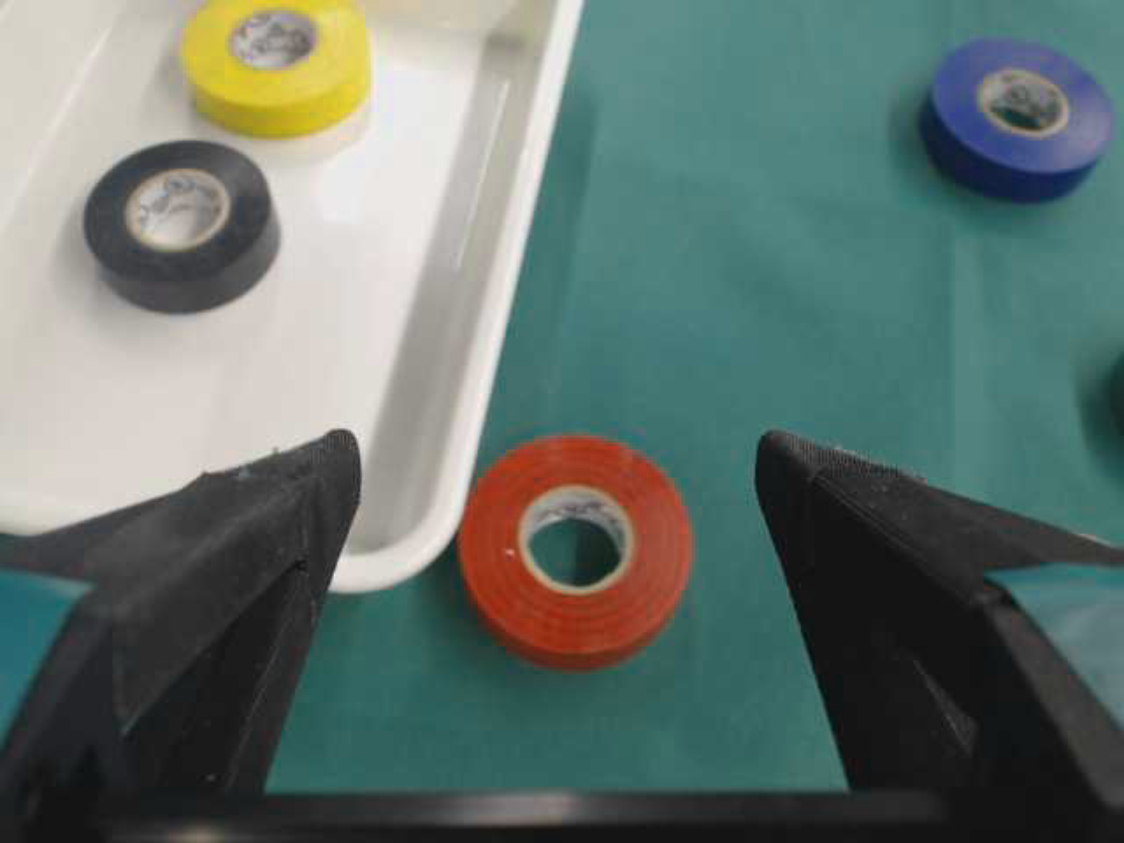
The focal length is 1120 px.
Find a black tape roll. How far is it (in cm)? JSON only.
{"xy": [181, 220], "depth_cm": 42.1}
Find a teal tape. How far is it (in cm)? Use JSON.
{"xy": [1075, 601], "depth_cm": 9.5}
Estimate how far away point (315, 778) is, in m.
0.333
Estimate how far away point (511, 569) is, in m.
0.347
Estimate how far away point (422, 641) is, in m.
0.354
